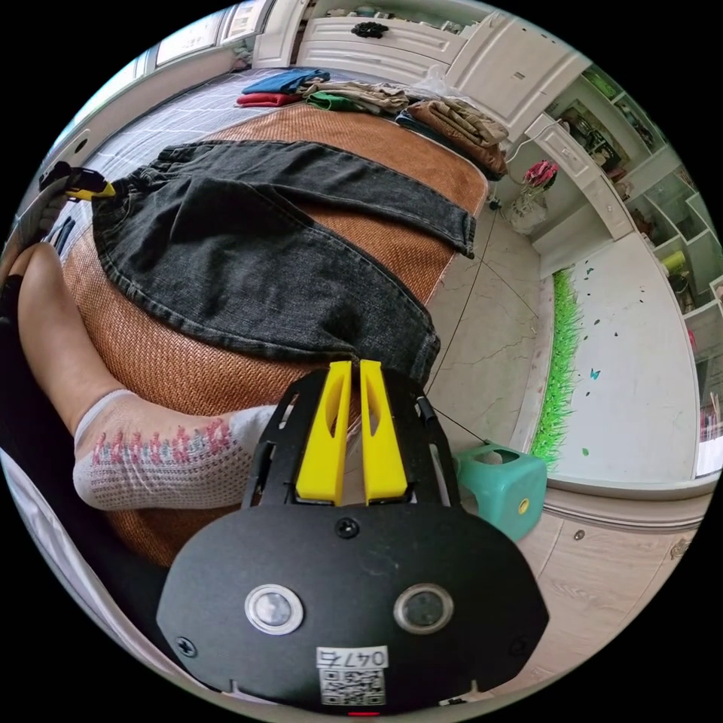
distance from camera to the spot at pixel (388,193)? (in cm) Roughly is fine. Return JSON. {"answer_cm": 29}
Quick one: the spot at pixel (536,405) nearer the lens than the spot at pixel (184,383)? Return JSON. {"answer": false}
Roughly how far is the spot at pixel (388,193) from the spot at pixel (233,208) in the actual scene? (in cm) Roughly is fine. Return JSON. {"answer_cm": 25}
Can you tell how far the spot at pixel (364,191) is from the camera? (in cm) Roughly is fine. Return JSON. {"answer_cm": 28}
Say which is nearer to the lens: the spot at pixel (387,178) or the spot at pixel (233,208). Return JSON. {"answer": "spot at pixel (233,208)"}
What is the depth value of the spot at pixel (528,497)? (in cm) Roughly is fine. Return JSON. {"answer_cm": 53}
Tell me the distance between the spot at pixel (364,191) and the spot at pixel (536,405). (in cm) Roughly is fine. Return JSON. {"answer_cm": 124}
Measure how far the spot at pixel (387,178) and the spot at pixel (528,497) are from each other. (in cm) Roughly is fine. Return JSON. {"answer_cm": 100}
